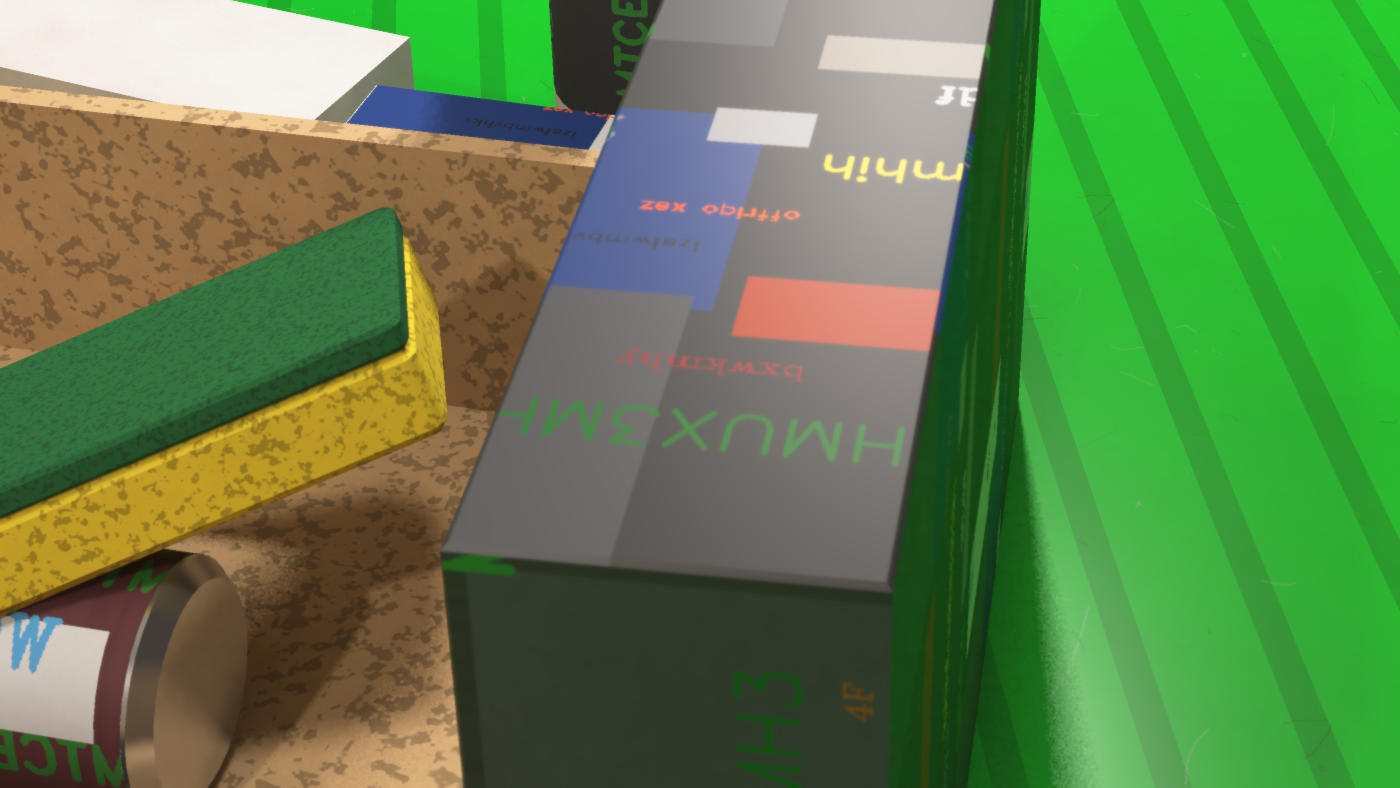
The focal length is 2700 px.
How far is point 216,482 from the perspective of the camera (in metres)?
0.508

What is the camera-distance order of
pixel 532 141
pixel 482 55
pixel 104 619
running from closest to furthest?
1. pixel 104 619
2. pixel 532 141
3. pixel 482 55

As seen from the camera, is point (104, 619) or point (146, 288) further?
point (146, 288)

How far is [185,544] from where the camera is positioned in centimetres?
61.5

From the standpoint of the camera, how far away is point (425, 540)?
61.4 centimetres

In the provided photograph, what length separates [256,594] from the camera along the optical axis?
60.0 cm

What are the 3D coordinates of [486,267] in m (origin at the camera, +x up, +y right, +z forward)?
(0.030, -0.050, 0.631)

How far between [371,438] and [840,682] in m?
0.208

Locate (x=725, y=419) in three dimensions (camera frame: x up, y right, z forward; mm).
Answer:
(-3, 3, 336)

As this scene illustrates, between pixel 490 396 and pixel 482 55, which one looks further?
pixel 482 55

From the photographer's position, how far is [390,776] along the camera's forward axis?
1.807ft

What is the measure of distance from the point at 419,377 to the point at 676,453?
0.183m

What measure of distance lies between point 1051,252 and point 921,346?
37.3cm

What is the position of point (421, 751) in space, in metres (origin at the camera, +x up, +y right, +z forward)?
(-0.074, -0.057, 0.557)

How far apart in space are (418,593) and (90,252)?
0.131m

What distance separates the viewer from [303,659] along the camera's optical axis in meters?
0.581

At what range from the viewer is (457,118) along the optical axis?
0.640 m

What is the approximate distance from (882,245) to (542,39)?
46.5 centimetres

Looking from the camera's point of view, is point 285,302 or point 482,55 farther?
point 482,55

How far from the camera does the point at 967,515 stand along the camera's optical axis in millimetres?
462

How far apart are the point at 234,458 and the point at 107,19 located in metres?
0.247

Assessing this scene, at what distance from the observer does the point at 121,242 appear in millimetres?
654

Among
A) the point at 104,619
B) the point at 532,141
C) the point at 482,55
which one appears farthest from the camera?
the point at 482,55
